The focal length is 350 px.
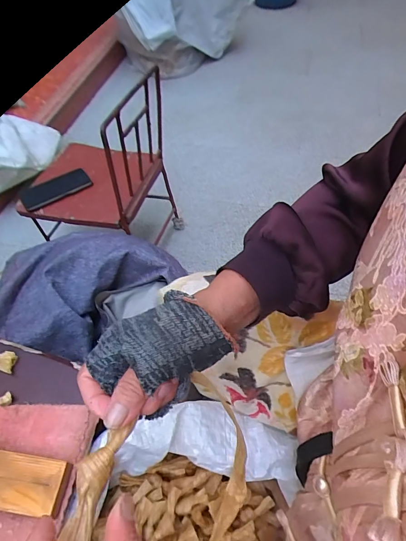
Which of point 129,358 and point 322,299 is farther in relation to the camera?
point 322,299

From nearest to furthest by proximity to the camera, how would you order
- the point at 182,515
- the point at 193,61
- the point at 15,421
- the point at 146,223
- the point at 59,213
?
the point at 15,421 < the point at 182,515 < the point at 59,213 < the point at 146,223 < the point at 193,61

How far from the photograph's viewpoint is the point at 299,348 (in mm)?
378

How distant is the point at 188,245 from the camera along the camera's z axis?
3.621 feet

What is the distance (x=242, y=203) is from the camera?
120.4 centimetres

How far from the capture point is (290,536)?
316 millimetres

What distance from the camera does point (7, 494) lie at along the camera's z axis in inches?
12.61

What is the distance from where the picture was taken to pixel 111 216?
80.7 centimetres

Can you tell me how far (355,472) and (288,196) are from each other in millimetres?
1143

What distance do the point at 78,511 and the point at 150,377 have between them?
0.088 m

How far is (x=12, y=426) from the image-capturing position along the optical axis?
0.370 meters

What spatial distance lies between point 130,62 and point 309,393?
2140 millimetres

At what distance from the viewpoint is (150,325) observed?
0.256 m

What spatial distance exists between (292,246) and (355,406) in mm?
133

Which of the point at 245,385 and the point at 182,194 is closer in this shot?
the point at 245,385

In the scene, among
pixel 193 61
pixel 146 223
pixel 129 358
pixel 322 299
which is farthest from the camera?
pixel 193 61

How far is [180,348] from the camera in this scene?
24.7 centimetres

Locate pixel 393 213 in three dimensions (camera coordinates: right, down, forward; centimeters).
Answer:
(11.8, -3.5, 21.9)

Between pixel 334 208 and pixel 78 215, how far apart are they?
0.656m

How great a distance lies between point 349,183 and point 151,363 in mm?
228

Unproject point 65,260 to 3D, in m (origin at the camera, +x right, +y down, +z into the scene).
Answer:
(-0.228, -0.017, 0.588)

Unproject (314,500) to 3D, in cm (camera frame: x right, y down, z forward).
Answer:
(8.6, 17.9, 27.5)

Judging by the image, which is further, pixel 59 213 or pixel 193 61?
pixel 193 61
